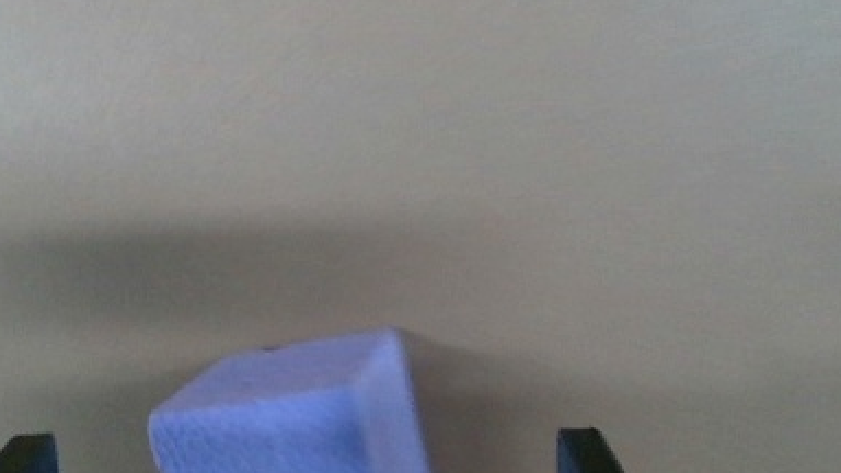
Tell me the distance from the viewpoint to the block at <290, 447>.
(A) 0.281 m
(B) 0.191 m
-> B
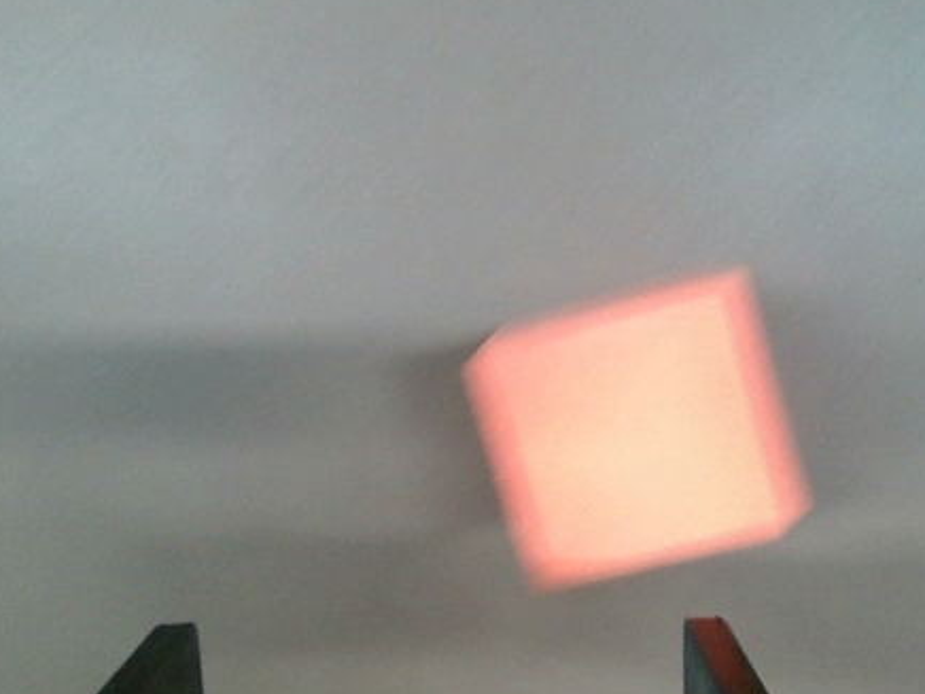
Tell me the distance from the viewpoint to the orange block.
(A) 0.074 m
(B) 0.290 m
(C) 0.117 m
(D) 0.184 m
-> D
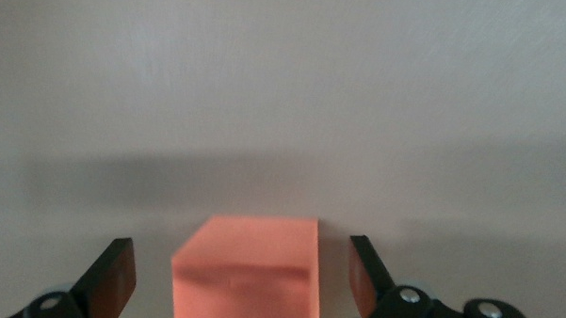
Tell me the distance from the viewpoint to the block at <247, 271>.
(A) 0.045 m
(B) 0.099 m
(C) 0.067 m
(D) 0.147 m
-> D
